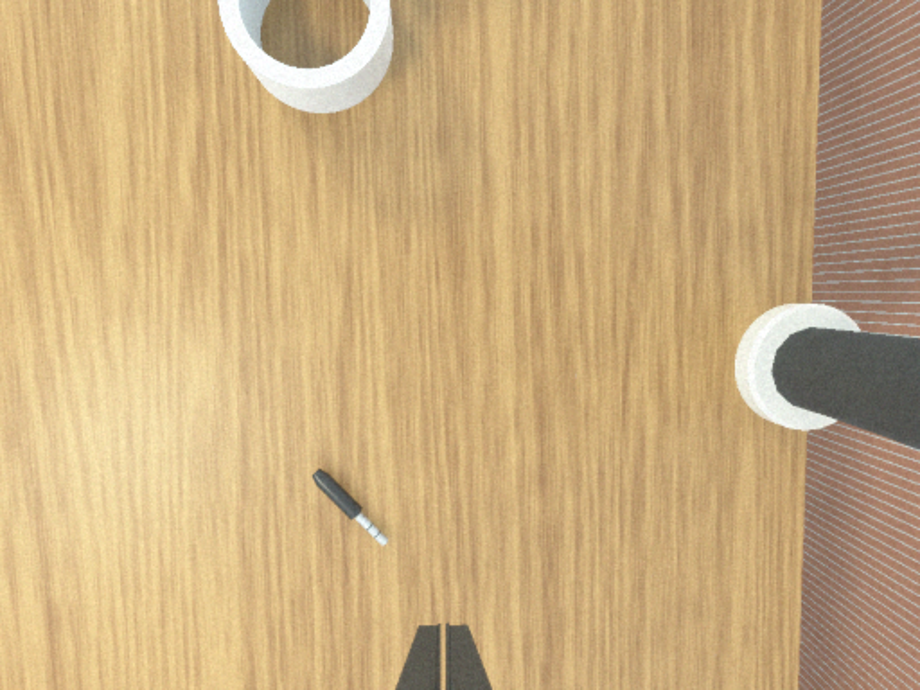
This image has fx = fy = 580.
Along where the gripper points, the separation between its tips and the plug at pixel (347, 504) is 0.267 m.
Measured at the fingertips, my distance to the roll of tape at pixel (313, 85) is 0.315 m.
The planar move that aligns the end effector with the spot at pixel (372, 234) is 0.048 m left and 0.123 m up.
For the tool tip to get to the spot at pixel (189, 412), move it 0.174 m left, 0.001 m up and 0.274 m forward.
